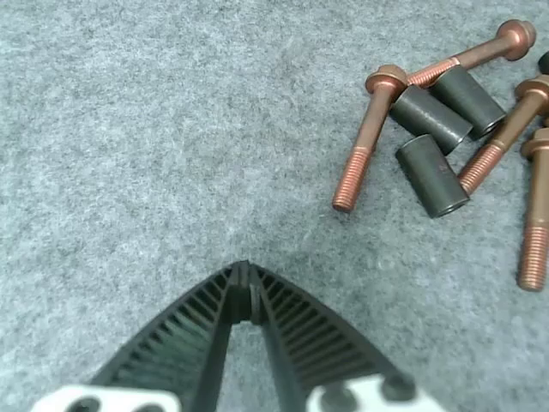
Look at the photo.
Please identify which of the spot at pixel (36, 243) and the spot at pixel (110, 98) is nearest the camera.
the spot at pixel (36, 243)
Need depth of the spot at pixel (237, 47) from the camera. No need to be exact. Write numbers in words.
two hundred four millimetres
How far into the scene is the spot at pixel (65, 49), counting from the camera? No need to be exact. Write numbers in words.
one hundred ninety-eight millimetres
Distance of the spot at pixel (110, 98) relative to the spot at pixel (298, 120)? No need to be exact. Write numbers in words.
ninety-two millimetres
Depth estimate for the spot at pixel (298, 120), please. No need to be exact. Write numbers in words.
one hundred ninety millimetres
